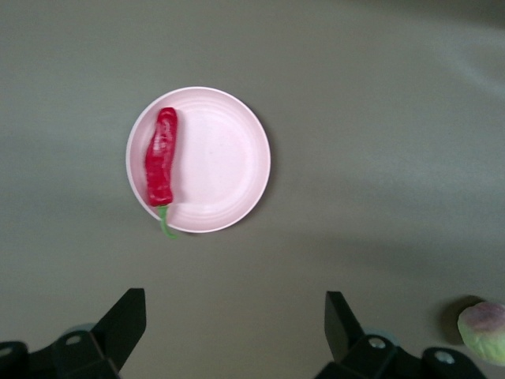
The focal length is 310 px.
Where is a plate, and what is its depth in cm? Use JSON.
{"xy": [222, 158], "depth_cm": 43.4}
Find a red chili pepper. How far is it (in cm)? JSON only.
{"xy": [162, 146], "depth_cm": 40.9}
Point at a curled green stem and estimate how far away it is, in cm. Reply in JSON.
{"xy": [162, 208], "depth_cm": 41.6}
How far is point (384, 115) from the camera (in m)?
0.422
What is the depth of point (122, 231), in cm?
45.6
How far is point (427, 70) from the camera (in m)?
0.414
